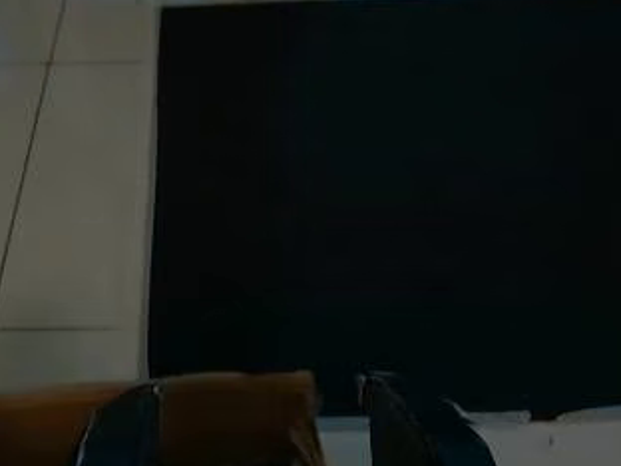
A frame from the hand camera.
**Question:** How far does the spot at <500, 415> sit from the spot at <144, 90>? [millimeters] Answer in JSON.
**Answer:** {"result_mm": 723}

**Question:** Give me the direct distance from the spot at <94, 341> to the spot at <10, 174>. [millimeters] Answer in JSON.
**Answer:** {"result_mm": 332}

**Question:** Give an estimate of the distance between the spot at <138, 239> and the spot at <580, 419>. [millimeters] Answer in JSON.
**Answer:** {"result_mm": 562}

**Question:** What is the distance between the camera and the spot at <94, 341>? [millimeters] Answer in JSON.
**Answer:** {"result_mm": 924}

